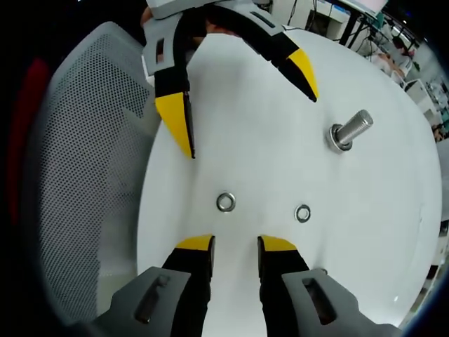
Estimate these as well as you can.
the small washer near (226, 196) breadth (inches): 0.7
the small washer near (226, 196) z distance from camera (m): 0.146
